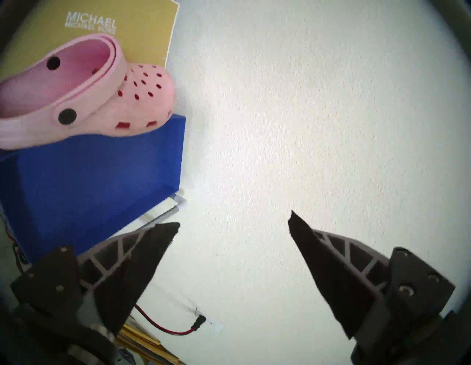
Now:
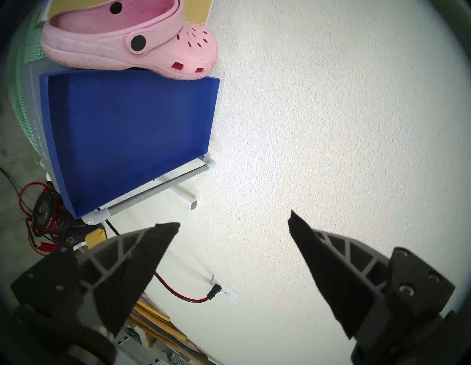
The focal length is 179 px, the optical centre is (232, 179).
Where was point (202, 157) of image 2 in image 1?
[174, 196]
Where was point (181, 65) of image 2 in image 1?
[127, 124]
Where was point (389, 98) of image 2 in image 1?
[367, 135]
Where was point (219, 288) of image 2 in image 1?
[204, 319]
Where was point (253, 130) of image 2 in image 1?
[225, 168]
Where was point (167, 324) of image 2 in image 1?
[158, 347]
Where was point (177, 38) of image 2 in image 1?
[119, 95]
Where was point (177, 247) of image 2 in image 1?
[159, 278]
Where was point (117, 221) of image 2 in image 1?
hidden
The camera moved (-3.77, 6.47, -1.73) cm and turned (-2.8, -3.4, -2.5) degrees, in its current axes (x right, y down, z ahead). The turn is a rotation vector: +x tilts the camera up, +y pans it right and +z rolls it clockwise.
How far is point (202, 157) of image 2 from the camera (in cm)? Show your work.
Same point in image 1: (174, 196)
Lens distortion: small
Corrected for the turn = (174, 196) rotated by (2.8, 3.4, 2.5) degrees = (185, 185)
Shift in y = 185 − 157 = 28 px
Pixels from centre = 185 − 179 = 6 px
Depth = (focal length × move down − pixels from centre × move ahead) ÷ shift = (179 × 6.47 − 6 × (-1.73)) ÷ 28 = (1158.13 − (-10.38)) ÷ 28 = 1168.51 ÷ 28 = 41.7 cm
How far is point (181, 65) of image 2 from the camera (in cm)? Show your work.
Same point in image 1: (127, 124)
Lens distortion: too large to triangulate
Depth ≈ 20.7 cm
